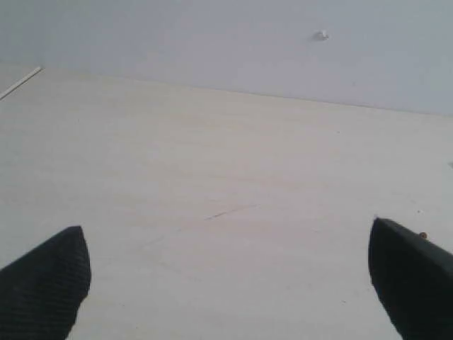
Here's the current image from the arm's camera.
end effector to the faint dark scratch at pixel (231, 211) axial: 254 millimetres
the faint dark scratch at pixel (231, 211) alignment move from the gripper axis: right by 5 millimetres, down by 132 millimetres
